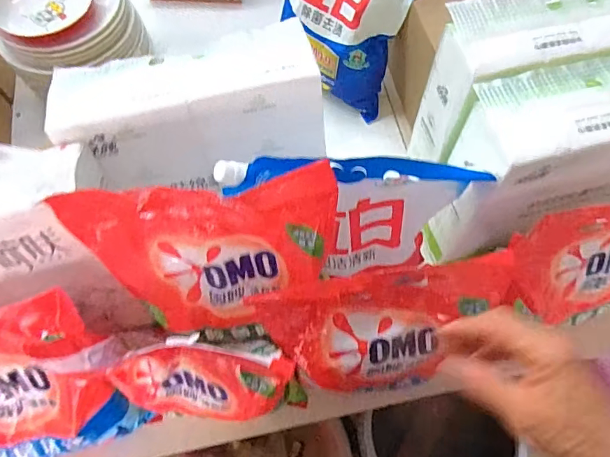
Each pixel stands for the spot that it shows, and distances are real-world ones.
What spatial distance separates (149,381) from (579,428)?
0.467 meters

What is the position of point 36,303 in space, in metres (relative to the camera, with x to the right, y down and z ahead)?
(-0.293, 0.081, 0.509)

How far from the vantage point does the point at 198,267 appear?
0.513 m

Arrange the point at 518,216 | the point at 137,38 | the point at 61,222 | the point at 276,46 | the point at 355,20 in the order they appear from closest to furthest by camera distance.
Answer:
the point at 61,222 < the point at 276,46 < the point at 518,216 < the point at 355,20 < the point at 137,38

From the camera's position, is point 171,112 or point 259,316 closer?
point 171,112

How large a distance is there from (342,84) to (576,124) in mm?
497

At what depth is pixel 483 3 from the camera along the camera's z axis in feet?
1.768

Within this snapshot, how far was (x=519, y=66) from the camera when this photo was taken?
515 mm

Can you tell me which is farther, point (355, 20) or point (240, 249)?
point (355, 20)

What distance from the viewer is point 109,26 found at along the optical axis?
2.791ft

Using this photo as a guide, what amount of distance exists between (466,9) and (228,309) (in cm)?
46.4

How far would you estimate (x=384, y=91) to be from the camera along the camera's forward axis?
37.05 inches

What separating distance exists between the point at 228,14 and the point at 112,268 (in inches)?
30.85

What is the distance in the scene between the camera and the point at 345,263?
2.126 feet

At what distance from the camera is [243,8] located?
106.9 cm

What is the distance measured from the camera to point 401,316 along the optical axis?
0.530 m

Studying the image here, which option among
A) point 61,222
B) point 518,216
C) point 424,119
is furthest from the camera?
point 424,119

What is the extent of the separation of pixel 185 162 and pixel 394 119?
0.506 meters

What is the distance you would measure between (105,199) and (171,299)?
0.525 feet

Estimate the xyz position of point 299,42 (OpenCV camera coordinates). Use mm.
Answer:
(-6, -223, 536)

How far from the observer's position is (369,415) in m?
0.801

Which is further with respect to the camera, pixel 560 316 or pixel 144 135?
pixel 560 316

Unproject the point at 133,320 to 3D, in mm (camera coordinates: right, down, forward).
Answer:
(-243, 130, 660)
